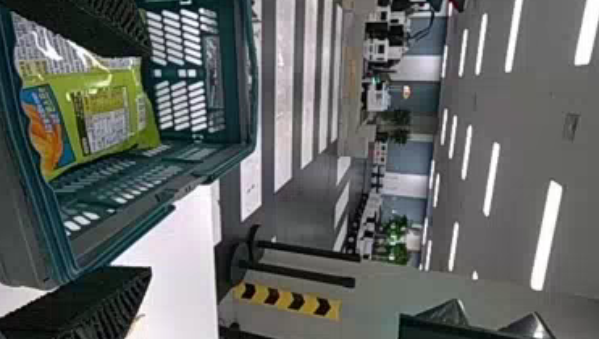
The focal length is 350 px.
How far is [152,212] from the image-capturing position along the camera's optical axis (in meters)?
0.269

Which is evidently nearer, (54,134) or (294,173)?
(54,134)

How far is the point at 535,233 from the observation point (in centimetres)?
410.4

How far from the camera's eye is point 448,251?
902.0cm

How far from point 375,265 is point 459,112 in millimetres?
7943

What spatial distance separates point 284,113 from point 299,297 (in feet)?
5.694

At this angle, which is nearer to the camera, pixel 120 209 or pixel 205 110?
pixel 120 209

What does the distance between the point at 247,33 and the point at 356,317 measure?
239.5cm

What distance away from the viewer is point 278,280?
2.744 m

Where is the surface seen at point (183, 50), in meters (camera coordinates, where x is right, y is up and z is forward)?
(-0.148, 0.151, 0.434)

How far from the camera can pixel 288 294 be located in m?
2.569

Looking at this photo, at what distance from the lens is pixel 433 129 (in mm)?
12491

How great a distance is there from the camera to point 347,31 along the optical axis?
20.836ft

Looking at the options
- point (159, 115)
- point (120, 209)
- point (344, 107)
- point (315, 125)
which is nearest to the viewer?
point (120, 209)

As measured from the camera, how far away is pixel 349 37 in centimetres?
658.2

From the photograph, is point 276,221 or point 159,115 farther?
point 276,221

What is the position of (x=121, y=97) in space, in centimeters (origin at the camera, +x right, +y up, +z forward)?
(-18.2, 7.4, 34.8)

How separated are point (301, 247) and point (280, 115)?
1.240 meters

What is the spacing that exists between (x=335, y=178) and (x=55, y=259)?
6.665m

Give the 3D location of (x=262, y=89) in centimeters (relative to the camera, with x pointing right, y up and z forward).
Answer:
(-30.6, 65.5, 283.6)

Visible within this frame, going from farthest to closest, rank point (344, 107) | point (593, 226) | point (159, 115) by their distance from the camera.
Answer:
point (344, 107), point (593, 226), point (159, 115)

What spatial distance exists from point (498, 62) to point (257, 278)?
5.892 meters

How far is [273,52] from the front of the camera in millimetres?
2989
